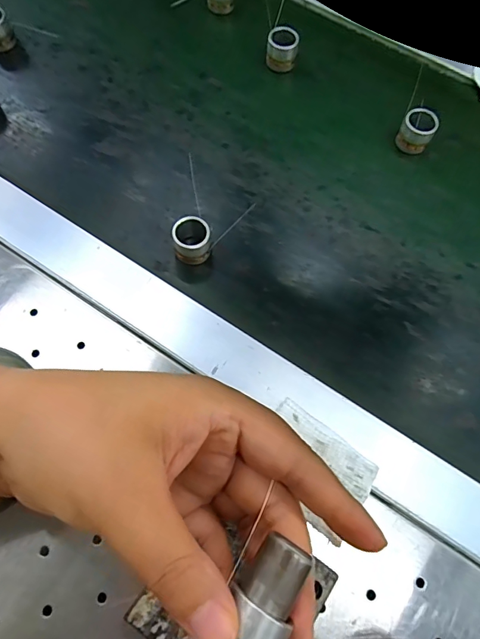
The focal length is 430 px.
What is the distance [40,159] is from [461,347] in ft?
1.090

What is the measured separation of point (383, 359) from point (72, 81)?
328 mm

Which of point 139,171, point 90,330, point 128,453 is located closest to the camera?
point 128,453

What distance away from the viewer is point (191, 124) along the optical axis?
1.130 feet

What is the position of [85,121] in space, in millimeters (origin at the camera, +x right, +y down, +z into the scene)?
(-123, -157, 338)

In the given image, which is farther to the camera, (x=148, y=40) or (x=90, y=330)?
(x=148, y=40)

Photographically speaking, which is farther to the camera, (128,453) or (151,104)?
(151,104)

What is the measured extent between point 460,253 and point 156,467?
10.42 inches

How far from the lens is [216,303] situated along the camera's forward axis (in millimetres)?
291

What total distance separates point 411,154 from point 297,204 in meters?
0.106

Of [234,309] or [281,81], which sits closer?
[234,309]

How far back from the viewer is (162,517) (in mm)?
140

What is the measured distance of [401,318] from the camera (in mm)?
286

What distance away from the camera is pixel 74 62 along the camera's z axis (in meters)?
0.357

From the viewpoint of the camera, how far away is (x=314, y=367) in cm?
27.1

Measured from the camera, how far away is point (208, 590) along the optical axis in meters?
0.136

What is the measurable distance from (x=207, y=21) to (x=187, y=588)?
0.435 m

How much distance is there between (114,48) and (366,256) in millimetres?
282

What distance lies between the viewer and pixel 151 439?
5.95 inches

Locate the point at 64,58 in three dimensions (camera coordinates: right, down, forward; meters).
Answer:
(-0.148, -0.221, 0.359)

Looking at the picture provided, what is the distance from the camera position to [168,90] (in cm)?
35.5

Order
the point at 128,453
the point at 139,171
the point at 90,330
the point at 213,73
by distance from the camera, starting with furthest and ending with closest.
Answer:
the point at 213,73, the point at 139,171, the point at 90,330, the point at 128,453

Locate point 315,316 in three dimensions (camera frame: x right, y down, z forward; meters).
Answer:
(0.051, -0.002, 0.286)
